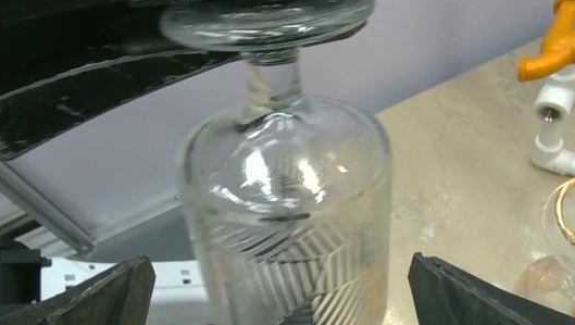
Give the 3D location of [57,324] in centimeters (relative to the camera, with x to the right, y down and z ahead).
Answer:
(-4.1, 2.9, 8.4)

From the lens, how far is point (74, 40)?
14.6 cm

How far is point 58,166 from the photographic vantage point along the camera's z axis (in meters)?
0.674

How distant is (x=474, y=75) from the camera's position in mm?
777

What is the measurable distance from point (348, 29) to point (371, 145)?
0.110 feet

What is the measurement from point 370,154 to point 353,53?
0.612 m

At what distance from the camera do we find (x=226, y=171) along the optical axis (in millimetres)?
133

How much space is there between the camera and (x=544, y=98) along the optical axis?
524 mm

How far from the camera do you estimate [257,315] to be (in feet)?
0.483

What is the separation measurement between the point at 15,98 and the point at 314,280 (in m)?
0.103

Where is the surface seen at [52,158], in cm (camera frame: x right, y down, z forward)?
(-33.1, -0.6, 66.2)

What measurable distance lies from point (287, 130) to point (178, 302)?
1.150ft

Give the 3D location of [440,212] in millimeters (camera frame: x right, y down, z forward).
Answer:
(211, 69, 647)

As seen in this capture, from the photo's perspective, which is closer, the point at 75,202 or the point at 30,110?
the point at 30,110

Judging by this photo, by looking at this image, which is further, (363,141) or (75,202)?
(75,202)

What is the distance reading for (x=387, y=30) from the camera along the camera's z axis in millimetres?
710

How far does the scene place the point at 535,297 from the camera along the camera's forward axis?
1.058ft

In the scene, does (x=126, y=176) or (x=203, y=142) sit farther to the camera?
(x=126, y=176)

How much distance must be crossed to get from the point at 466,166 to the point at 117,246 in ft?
1.823

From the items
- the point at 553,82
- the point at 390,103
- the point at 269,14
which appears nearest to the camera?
the point at 269,14

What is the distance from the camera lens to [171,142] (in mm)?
718

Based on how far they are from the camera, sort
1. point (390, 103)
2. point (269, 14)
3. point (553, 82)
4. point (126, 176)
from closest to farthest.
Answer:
1. point (269, 14)
2. point (553, 82)
3. point (126, 176)
4. point (390, 103)

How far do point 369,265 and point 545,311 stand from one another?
61 millimetres
